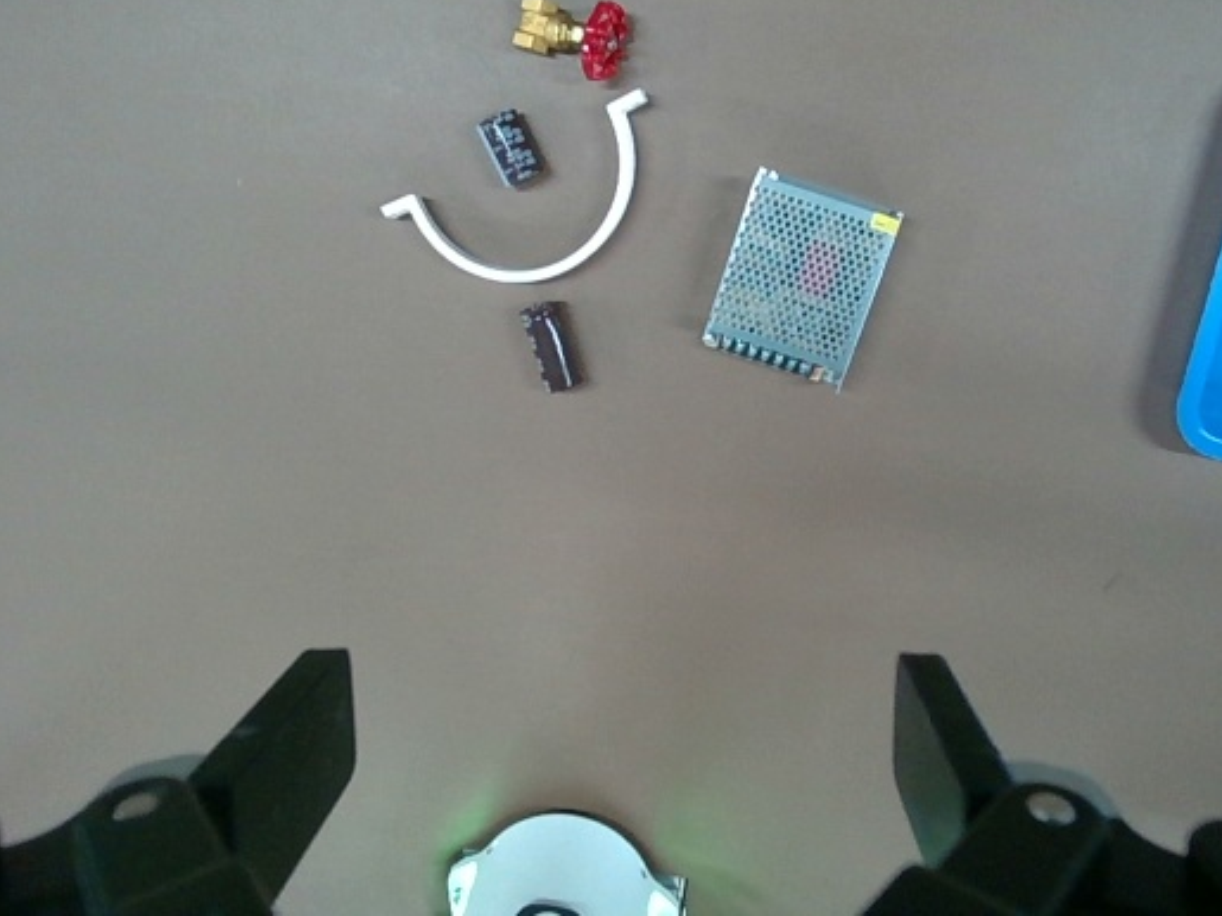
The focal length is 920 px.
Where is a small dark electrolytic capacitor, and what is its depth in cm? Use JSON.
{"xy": [544, 321], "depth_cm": 64.7}
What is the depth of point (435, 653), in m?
0.722
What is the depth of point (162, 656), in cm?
73.4
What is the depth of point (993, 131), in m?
0.628
